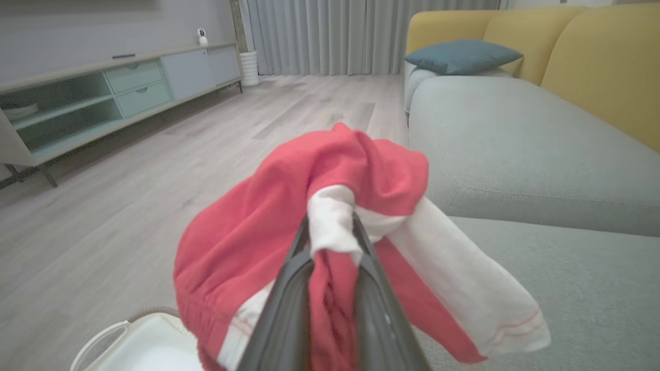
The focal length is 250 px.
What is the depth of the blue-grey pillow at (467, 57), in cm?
137.3
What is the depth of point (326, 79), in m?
3.184
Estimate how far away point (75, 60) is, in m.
1.509
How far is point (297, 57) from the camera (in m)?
3.461
